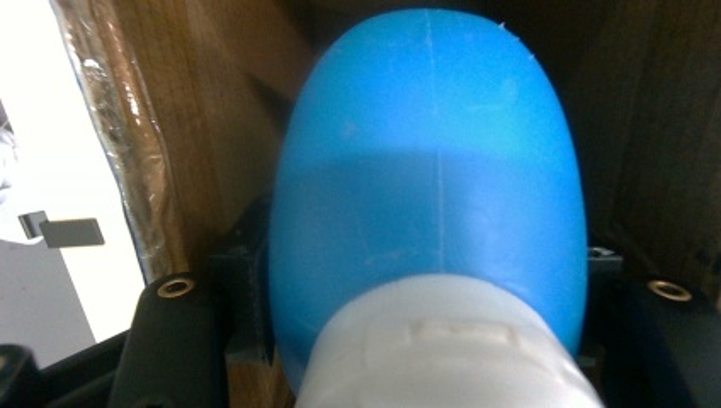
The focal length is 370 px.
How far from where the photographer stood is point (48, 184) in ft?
0.856

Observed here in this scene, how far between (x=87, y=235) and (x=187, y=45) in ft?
0.892

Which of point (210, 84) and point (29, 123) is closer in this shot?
point (210, 84)

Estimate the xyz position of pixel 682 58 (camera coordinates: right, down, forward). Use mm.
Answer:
(58, -26, 66)

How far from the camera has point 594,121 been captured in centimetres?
9.4

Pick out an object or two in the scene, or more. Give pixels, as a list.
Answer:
- blue plastic bottle (431, 153)
- white cap (442, 339)

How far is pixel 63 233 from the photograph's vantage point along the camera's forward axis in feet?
0.901

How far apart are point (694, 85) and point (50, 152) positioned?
1.085ft

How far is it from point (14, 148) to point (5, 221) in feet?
0.224

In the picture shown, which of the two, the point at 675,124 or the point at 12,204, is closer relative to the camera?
the point at 675,124

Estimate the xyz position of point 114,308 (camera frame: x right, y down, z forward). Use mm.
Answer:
(-201, 85, 299)

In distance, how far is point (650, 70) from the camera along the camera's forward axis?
0.074 meters

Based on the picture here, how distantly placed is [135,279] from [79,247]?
1.85 inches

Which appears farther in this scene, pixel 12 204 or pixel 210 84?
pixel 12 204

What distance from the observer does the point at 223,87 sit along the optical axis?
3.42 inches

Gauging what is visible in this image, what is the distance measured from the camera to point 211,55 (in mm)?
81

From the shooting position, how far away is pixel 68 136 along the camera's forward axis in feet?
0.806

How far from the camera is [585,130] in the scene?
0.098 metres
